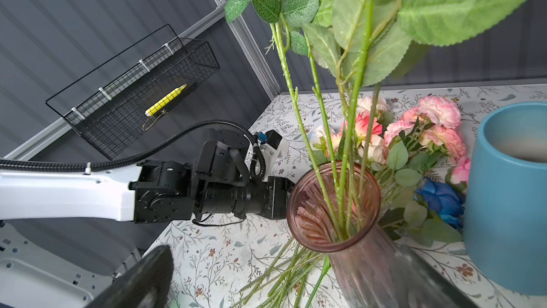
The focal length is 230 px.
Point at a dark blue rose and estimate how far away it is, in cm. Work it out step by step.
Position in the image: (443, 201)
Opposite edges: (436, 212), (454, 191)
Size in pixels = √((454 − 436)² + (212 − 191)²) = 28 px
True size ≈ 3.9 cm
Depth = focal length × true size / size in pixels = 230 × 3.9 / 28 = 32.0 cm
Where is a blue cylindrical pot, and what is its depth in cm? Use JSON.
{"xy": [540, 150], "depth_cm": 21.7}
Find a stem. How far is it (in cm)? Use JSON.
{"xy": [272, 25], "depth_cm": 22.9}
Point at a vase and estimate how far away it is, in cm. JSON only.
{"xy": [360, 257], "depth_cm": 24.3}
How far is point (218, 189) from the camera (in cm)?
32.5
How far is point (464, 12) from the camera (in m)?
0.108
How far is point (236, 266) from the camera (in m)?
0.494
